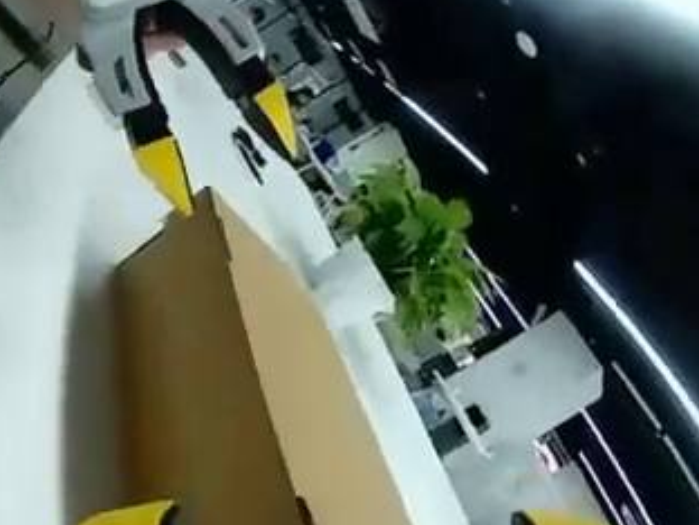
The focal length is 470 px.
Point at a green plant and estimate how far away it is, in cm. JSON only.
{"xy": [411, 232], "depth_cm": 81.2}
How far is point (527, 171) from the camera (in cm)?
417.1
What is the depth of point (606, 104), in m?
2.493
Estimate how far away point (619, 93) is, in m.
2.296
